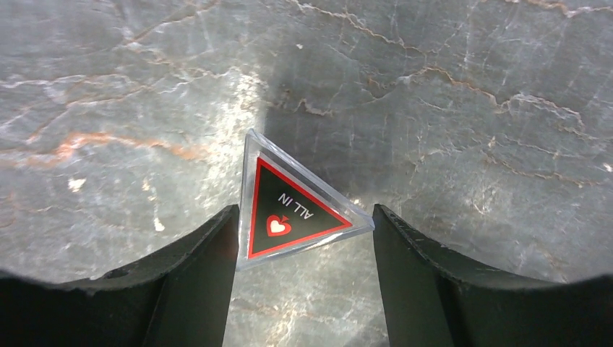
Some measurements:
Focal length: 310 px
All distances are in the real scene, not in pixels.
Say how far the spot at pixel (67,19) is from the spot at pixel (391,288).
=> Approx. 17.5 cm.
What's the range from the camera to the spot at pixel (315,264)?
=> Approx. 18.0 cm.
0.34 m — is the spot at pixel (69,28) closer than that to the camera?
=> Yes.
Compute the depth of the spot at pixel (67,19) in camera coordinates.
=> Approx. 13.5 cm.
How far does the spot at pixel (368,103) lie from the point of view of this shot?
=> Approx. 14.4 cm.
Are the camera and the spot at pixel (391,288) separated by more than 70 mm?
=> Yes.
